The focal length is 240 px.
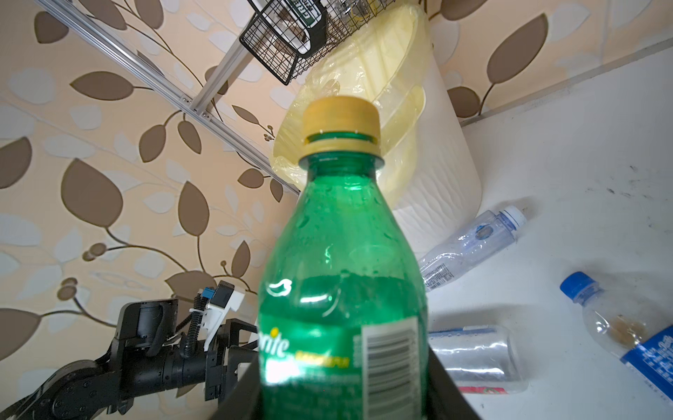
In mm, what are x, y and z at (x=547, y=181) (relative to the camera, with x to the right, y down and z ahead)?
(320, -36, 367)

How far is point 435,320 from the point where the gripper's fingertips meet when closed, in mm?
347

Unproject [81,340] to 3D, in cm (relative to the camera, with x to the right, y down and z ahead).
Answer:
(-56.3, 27.1, 50.9)

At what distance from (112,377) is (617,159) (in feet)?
2.435

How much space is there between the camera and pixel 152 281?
608 mm

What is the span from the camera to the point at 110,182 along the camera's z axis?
57.7 centimetres

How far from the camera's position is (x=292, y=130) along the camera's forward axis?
0.421m

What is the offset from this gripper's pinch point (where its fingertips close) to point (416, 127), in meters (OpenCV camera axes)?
(0.084, -0.133, 0.173)

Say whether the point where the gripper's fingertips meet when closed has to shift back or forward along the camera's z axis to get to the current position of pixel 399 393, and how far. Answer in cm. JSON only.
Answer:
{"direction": "back", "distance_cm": 3.5}

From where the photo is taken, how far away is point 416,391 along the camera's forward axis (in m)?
0.064

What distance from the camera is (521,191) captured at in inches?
15.16

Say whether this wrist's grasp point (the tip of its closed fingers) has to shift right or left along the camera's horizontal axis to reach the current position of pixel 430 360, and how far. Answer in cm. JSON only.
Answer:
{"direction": "right", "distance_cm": 3.0}

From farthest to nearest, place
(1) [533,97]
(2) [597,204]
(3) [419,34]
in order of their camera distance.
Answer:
(1) [533,97] > (2) [597,204] > (3) [419,34]

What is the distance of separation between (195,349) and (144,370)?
2.54 inches

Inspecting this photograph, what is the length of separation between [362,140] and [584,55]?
0.561 meters

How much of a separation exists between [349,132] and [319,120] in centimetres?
1.1

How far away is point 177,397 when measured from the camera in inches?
23.36

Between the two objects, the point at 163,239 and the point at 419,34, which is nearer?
the point at 419,34

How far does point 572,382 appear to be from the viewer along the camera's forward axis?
0.259 m

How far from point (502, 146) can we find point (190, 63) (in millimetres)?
748

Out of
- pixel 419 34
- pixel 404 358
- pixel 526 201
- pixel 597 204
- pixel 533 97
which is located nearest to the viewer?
pixel 404 358

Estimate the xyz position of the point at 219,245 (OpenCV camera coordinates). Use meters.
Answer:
(-0.382, 0.115, 0.735)

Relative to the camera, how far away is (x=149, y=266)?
608 millimetres

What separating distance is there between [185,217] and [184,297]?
0.208 meters

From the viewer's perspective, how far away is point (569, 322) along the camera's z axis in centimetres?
28.1

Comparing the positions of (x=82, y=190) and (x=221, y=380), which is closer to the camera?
(x=221, y=380)

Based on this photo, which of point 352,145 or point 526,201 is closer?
point 352,145
